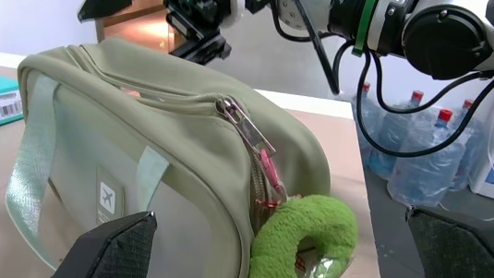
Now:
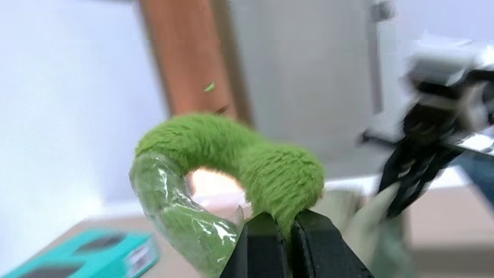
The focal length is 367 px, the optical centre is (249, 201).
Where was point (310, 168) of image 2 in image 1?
moved
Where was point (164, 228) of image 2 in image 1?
moved
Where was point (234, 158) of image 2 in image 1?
moved
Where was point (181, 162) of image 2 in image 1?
moved
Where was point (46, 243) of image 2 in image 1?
out of view
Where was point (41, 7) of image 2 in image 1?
out of view
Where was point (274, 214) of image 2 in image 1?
moved
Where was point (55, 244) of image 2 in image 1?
out of view
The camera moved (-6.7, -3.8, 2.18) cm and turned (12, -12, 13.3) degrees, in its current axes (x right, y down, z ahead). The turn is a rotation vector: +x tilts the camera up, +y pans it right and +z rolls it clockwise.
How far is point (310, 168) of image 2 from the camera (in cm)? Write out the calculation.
In image 1: it moved, so can't triangulate
Depth ≈ 10.0 cm
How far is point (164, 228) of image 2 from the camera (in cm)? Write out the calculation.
In image 1: it moved, so can't triangulate
Depth ≈ 11.7 cm
